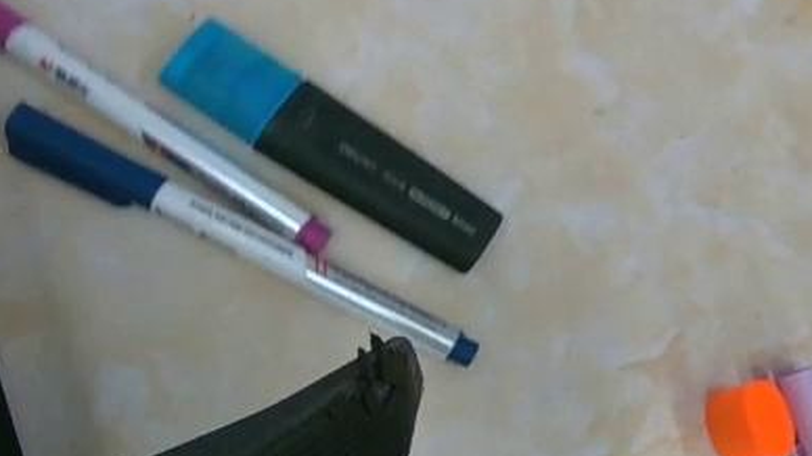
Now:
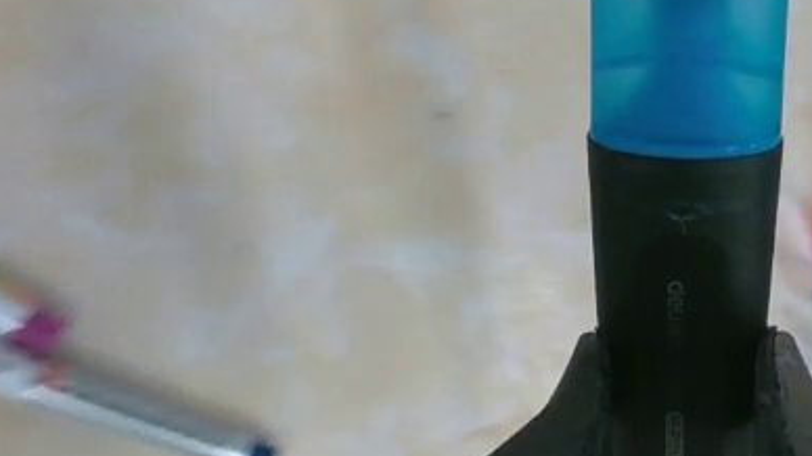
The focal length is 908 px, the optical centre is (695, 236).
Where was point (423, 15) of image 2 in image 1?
[585, 40]
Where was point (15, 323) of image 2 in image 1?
[298, 226]
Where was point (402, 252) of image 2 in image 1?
[571, 211]
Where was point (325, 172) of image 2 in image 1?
[513, 147]
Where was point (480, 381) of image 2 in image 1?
[635, 321]
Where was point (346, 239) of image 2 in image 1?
[528, 198]
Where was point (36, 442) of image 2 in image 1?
[301, 326]
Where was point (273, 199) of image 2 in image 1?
[475, 164]
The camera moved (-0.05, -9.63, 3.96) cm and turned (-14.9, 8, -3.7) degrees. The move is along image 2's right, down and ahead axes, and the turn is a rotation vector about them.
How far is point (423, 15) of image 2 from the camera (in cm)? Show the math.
In image 1: (585, 40)
Lens distortion: small
Corrected for the turn = (585, 40) rotated by (14.9, -8, 3.7) degrees = (458, -251)
Disparity in y = -251 − 15 = -266 px
Pixels from centre = -251 − 236 = -487 px
Depth = (focal length × move down − pixels from centre × move ahead) ÷ disparity = (908 × (-9.63) − (-487) × 3.96) ÷ (-266) = (-8744.04 − (-1928.52)) ÷ (-266) = -6815.52 ÷ (-266) = 25.6 cm
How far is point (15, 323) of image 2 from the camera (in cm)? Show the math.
In image 1: (298, 226)
Lens distortion: too large to triangulate
Depth by eye ≈ 19.5 cm
